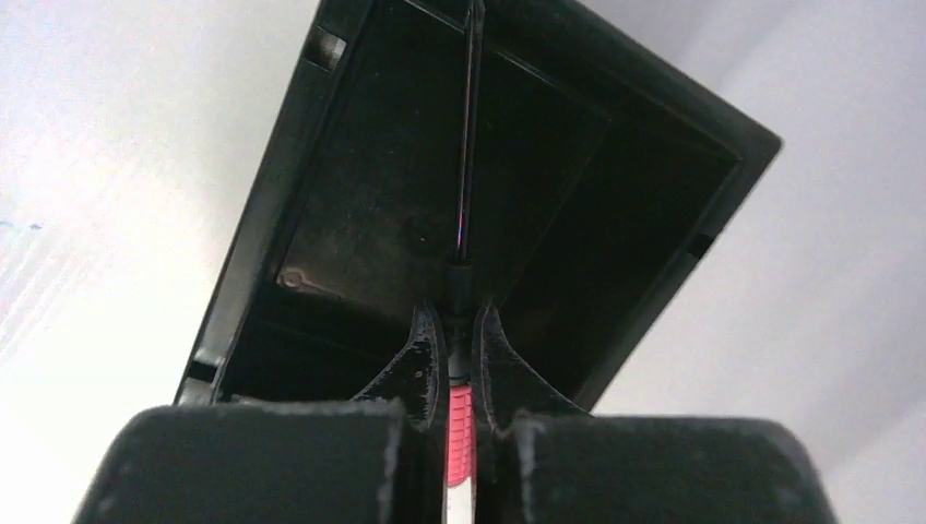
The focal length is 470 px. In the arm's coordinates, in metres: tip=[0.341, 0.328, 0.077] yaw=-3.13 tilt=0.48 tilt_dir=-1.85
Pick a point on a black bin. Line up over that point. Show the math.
Black bin: at (273, 186)
Where the gripper would land: (441, 242)
Offset right in the picture ≈ -0.047 m
Offset up in the picture ≈ 0.048 m
Picture right, in the arm's axes = (cos(yaw), sin(yaw)) = (cos(-3.13), sin(-3.13)) = (-1.000, -0.012)
Picture up, in the arm's axes = (-sin(yaw), cos(yaw)) = (0.012, -1.000)
Move = offset right * picture right + offset up * picture up = -0.047 * (-1.000, -0.012) + 0.048 * (0.012, -1.000) = (0.048, -0.047) m
New position = tip + move = (0.341, 0.328) + (0.048, -0.047) = (0.389, 0.281) m
Length of the move = sqrt(0.048^2 + (-0.047)^2) = 0.067 m
Lined up before the move (within 0.02 m)? 0.067 >= 0.02, so no
